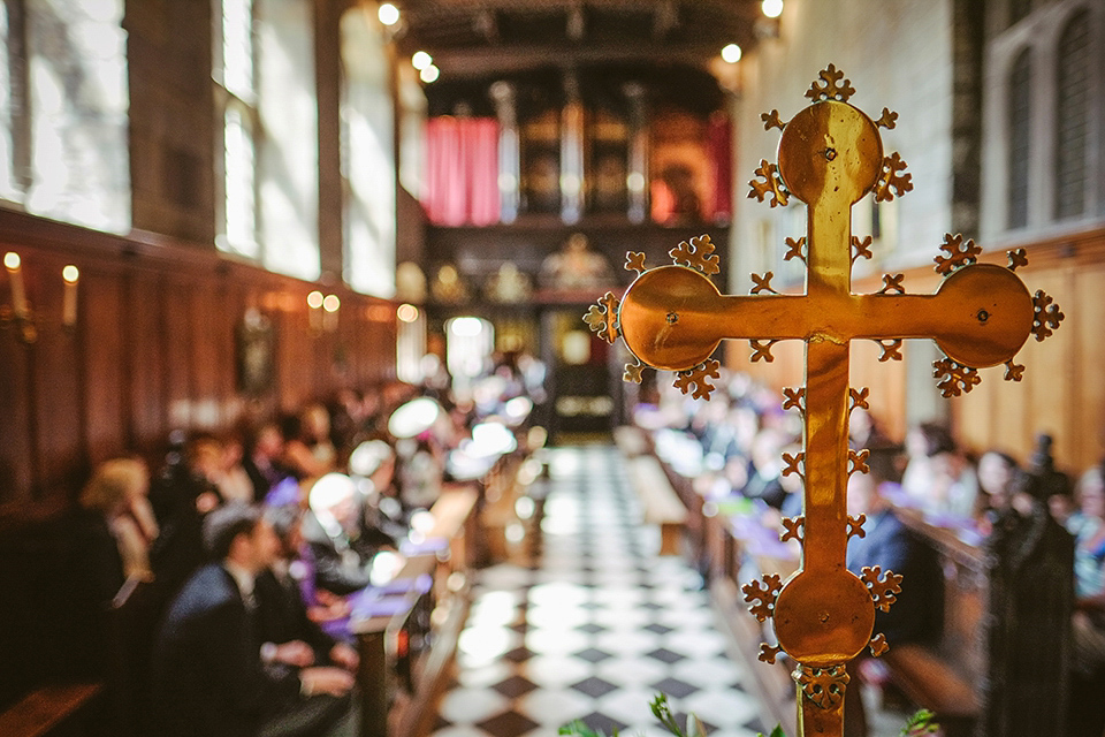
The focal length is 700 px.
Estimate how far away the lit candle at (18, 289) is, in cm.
368.9
